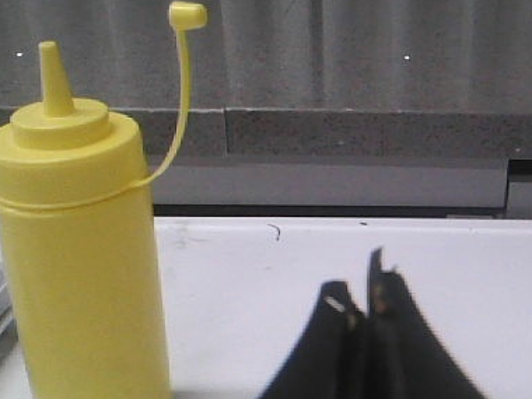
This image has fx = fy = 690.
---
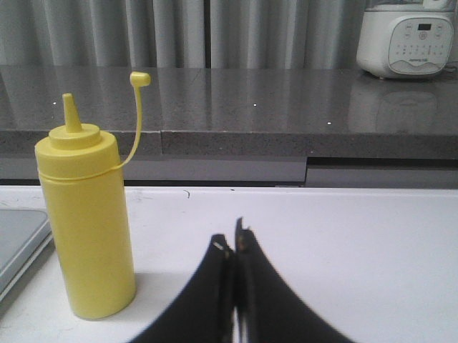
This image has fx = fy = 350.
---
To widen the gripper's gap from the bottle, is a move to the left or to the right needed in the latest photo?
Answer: Right.
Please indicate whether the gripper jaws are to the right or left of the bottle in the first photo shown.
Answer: Right.
